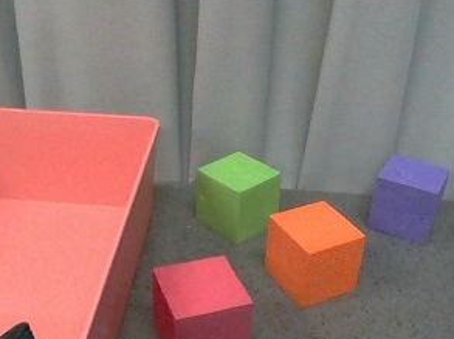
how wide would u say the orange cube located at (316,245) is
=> My estimate is 9.5cm.
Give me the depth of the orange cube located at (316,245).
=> Around 51.3cm.
